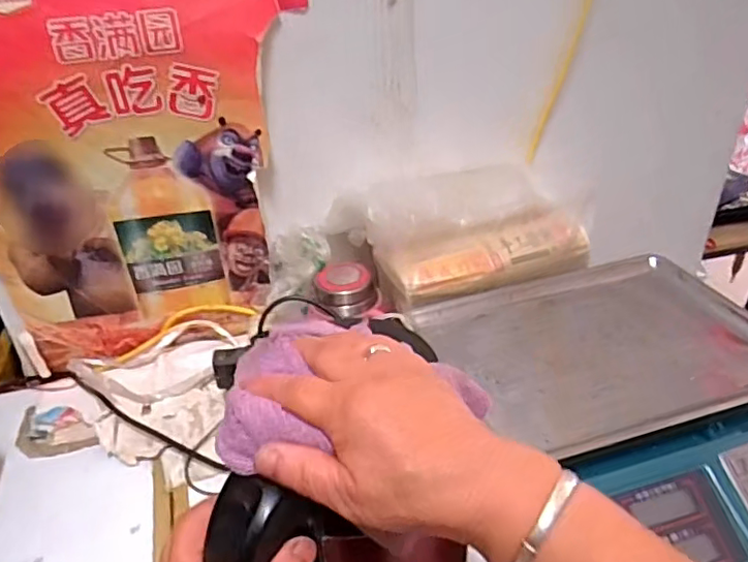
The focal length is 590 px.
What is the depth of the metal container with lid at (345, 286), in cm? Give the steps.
Edge pixels: (314, 289), (376, 289)
True size ≈ 7.9 cm
Size in the image = 376 - 314 = 62 px
Depth = focal length · true size / size in the image = 590 · 7.9 / 62 = 75.2 cm
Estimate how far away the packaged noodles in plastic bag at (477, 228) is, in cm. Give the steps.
Edge pixels: (377, 266), (579, 218)
True size ≈ 25.4 cm
Size in the image = √((579 - 377)² + (266 - 218)²) = 208 px
Depth = focal length · true size / size in the image = 590 · 25.4 / 208 = 72.0 cm
